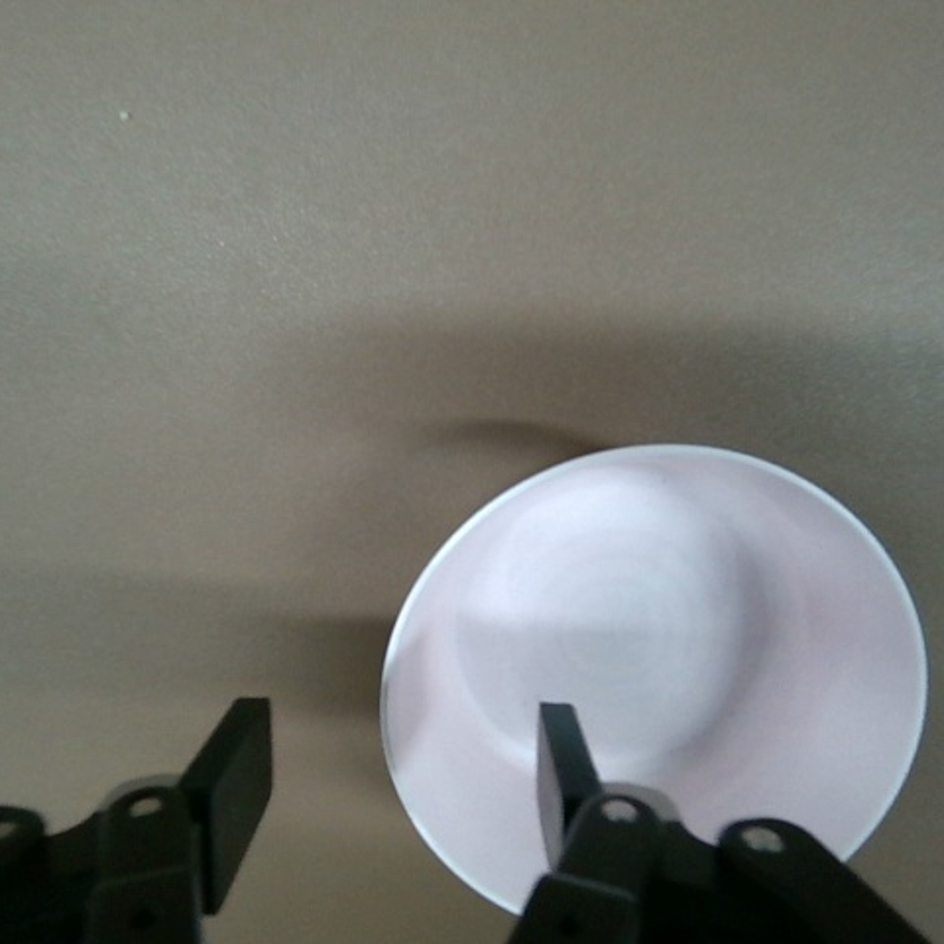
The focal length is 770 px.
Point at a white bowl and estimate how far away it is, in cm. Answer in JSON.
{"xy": [683, 590], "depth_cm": 20.5}
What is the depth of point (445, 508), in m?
0.20
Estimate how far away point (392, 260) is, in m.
0.19
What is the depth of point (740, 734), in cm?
20.7
